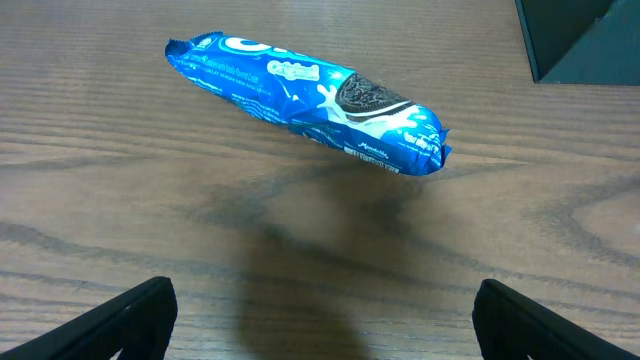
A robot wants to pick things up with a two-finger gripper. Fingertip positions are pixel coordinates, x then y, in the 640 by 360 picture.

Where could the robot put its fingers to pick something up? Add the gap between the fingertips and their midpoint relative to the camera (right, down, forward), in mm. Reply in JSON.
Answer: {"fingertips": [[264, 161], [311, 54]], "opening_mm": 90, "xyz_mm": [-23, -52, 221]}

